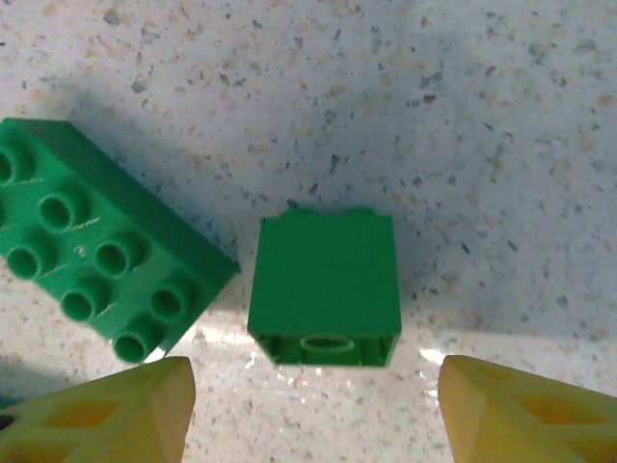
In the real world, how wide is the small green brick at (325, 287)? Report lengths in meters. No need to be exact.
That'd be about 0.03 m.
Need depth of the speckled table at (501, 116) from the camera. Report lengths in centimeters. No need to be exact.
Roughly 9 cm.
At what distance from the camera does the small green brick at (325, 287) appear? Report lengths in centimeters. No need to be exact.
Depth: 8 cm.
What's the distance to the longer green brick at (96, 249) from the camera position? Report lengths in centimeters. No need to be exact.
I'd say 9 cm.
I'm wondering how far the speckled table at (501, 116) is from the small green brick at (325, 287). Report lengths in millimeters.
Around 60 mm.
